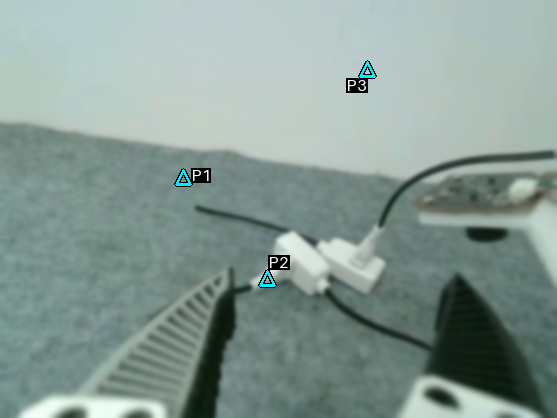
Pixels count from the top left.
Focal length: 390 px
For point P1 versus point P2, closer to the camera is point P2.
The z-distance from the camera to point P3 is 418 millimeters.
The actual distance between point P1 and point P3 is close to 230 millimeters.
